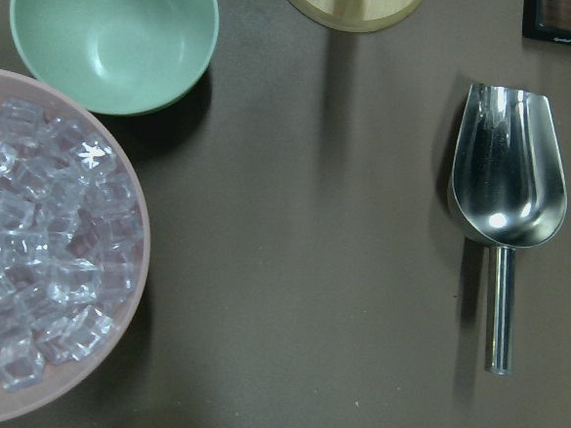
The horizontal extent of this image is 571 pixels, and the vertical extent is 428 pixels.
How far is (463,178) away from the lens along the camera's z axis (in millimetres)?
358

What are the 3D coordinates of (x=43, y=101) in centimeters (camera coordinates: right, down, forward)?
(-14.8, -6.9, 27.7)

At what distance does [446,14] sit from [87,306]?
372 mm

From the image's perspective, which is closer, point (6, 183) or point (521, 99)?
point (6, 183)

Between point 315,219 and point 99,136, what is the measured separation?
0.177 meters

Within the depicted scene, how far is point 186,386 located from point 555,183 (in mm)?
336

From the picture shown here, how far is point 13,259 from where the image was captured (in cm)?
28.5

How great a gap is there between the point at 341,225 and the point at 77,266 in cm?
20.0

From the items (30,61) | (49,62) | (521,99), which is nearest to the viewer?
(30,61)

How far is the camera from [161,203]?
0.357m

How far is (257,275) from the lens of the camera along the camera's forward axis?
364 mm

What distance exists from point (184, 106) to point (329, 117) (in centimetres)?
11.8

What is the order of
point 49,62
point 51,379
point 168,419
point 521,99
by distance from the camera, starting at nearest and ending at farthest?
point 51,379, point 49,62, point 168,419, point 521,99

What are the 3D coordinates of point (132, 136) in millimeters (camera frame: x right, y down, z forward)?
(-121, -62, 357)

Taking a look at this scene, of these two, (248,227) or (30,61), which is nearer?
(30,61)

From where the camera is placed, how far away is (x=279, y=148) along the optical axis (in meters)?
0.371

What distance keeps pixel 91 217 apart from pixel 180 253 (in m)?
0.076

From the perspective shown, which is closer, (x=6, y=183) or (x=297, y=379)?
(x=6, y=183)

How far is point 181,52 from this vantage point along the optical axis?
1.150 ft

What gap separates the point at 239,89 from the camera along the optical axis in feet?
1.211

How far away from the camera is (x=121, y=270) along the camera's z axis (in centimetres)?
29.7

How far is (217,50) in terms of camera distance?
1.209 feet

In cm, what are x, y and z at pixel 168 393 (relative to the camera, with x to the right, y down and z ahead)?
(-9.1, 14.0, 35.2)
